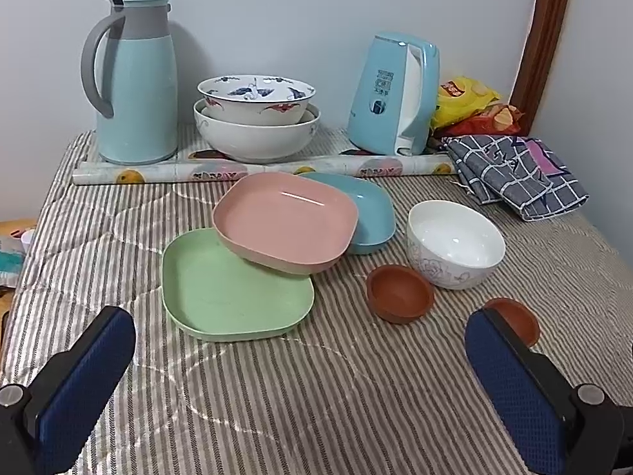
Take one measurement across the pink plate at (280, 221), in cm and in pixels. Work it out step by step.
Real span ≈ 14.4 cm
Opposite edges: (221, 199), (349, 244)
Span in the image = √((349 − 221)² + (244 − 199)²) = 136 px
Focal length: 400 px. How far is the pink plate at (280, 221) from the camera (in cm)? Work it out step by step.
Depth = focal length × real span / span in the image = 400 × 14.4 / 136 = 42.4 cm
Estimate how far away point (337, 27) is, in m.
0.666
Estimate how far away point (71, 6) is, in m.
0.502
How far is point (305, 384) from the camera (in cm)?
31.0
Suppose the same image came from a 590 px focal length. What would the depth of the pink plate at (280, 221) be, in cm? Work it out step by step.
Depth = focal length × real span / span in the image = 590 × 14.4 / 136 = 62.5 cm
